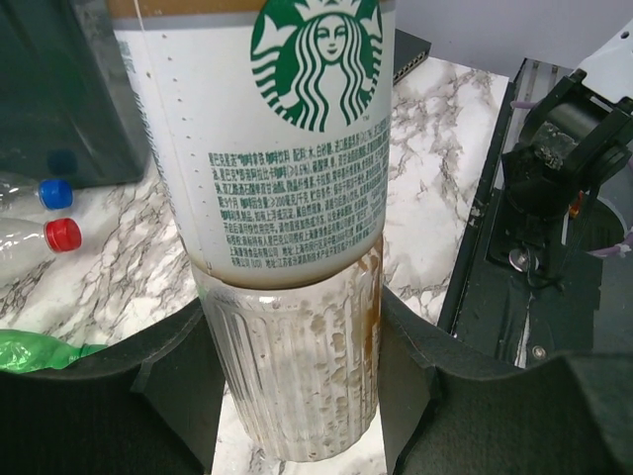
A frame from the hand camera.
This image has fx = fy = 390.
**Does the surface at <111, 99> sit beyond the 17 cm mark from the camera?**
yes

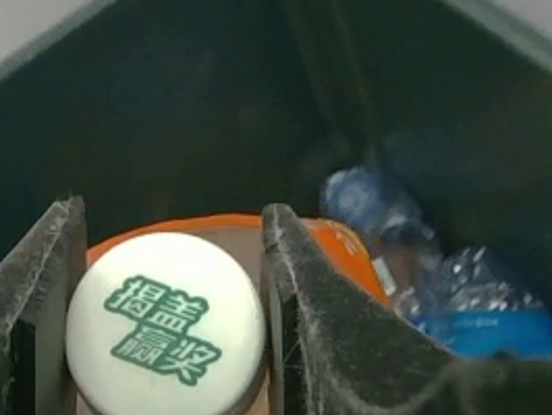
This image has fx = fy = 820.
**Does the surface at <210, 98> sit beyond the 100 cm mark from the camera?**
no

